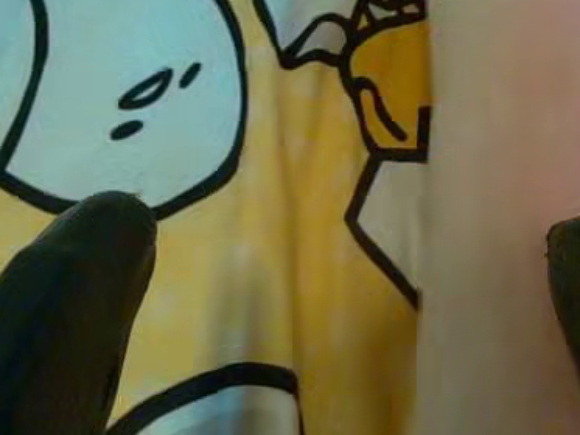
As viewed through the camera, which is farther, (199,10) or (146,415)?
(199,10)

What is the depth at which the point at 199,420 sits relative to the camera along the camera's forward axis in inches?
6.93

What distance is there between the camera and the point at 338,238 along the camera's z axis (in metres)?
0.216

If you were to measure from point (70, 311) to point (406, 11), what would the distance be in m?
0.237

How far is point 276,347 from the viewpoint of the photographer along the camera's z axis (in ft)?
0.621

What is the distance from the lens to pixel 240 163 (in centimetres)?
21.8

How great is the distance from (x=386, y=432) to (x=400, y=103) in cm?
12.4

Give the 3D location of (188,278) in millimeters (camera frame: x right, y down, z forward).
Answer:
(-31, 19, 193)

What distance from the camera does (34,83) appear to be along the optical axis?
23.0cm

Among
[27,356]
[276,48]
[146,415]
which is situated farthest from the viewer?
[276,48]

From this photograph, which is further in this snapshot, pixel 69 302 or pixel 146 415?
pixel 146 415

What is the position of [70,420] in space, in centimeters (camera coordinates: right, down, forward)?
(-2.4, 2.2, 7.1)

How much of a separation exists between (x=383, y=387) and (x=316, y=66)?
0.126m

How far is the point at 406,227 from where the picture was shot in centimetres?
22.2

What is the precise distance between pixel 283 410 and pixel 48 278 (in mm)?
122

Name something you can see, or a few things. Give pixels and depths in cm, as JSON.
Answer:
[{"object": "duvet", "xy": [28, 76], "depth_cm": 23.1}]

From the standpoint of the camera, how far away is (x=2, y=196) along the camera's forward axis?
0.684 feet

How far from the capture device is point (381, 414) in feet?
0.624
